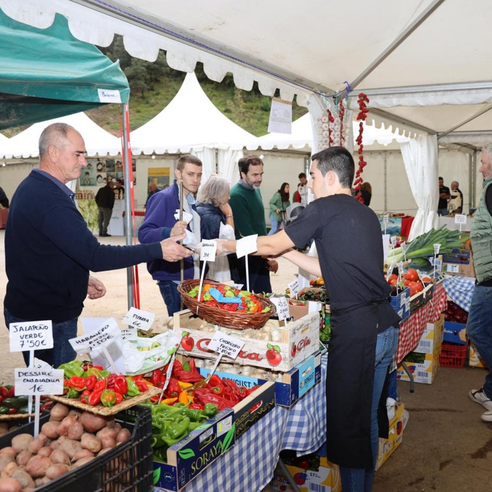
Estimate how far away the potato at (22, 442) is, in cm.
145.4
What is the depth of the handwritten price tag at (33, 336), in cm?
155.9
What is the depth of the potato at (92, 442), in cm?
142.8
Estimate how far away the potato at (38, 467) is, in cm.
131.8
